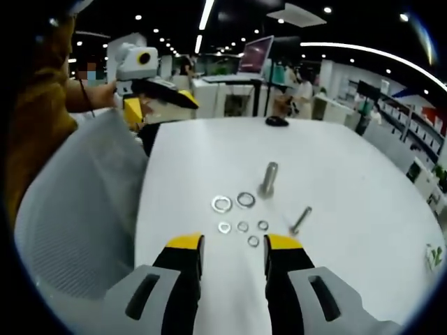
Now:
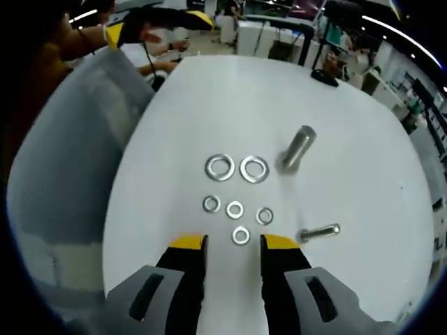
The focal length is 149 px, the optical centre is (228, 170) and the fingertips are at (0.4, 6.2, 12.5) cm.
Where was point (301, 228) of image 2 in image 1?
[289, 226]
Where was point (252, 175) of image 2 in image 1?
[244, 204]
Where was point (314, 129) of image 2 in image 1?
[277, 162]
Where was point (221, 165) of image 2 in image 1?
[222, 203]
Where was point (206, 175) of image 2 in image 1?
[213, 211]
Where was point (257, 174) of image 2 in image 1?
[247, 202]
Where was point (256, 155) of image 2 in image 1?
[243, 191]
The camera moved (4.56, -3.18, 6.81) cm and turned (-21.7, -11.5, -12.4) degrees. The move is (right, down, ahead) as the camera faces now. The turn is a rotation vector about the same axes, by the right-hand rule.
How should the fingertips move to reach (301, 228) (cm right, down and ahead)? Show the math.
Same point in image 1: (289, 226)
Lens distortion: large, but it has little effect on this depth
Without the rotation = (289, 226) rotated by (21.7, 11.5, 12.4) degrees = (312, 185)
Shift in y = 185 − 228 = -43 px
Pixels from centre = 185 − 170 = 15 px
Depth = (focal length × move down − pixels from centre × move ahead) ÷ shift = (149 × (-3.18) − 15 × 6.81) ÷ (-43) = (-473.82 − 102.15) ÷ (-43) = -575.97 ÷ (-43) = 13.4 cm
Right of the camera ≈ 7.6 cm
Down from the camera ≈ 6.1 cm
From the fingertips = (right, down, depth) − fingertips = (7.6, 6.1, 13.4) − (0.4, 6.2, 12.5) = (7.2, -0.1, 0.9) cm
Between the fingers? no
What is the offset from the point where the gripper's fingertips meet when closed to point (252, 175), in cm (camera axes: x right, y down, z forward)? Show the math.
Same point in image 1: (244, 204)
Lens distortion: small
Without the rotation = (244, 204) rotated by (21.7, 11.5, 12.4) degrees = (273, 153)
Shift in y = 153 − 175 = -22 px
Pixels from centre = 153 − 170 = -17 px
Depth = (focal length × move down − pixels from centre × move ahead) ÷ shift = (149 × (-3.18) − (-17) × 6.81) ÷ (-22) = (-473.82 − (-115.77)) ÷ (-22) = -358.05 ÷ (-22) = 16.3 cm
Right of the camera = (x − centre x) × depth ÷ focal length = (252 − 228) × 16.3 ÷ 149 = 2.6 cm
Down from the camera = (y − centre y) × depth ÷ focal length = (175 − 170) × 16.3 ÷ 149 = 0.5 cm
From the fingertips = (right, down, depth) − fingertips = (2.6, 0.5, 16.3) − (0.4, 6.2, 12.5) = (2.2, -5.7, 3.8) cm
Between the fingers? no
